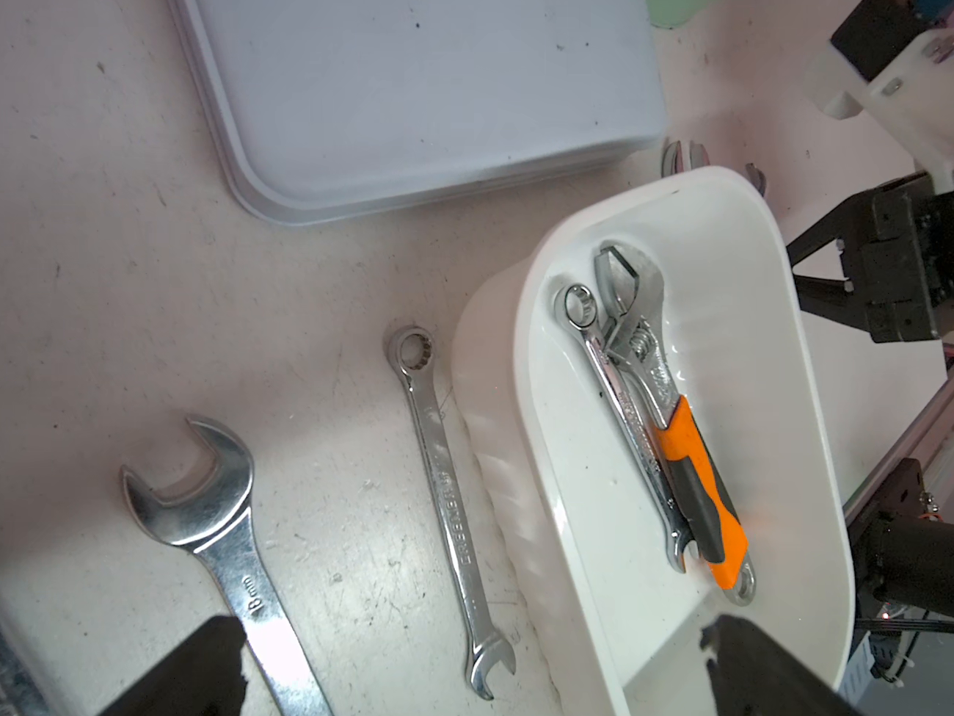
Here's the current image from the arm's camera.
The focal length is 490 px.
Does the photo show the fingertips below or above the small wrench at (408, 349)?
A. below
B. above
A. below
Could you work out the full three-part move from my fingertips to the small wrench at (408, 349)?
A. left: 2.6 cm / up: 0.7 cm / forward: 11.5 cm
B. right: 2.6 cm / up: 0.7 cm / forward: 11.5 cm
A. left: 2.6 cm / up: 0.7 cm / forward: 11.5 cm
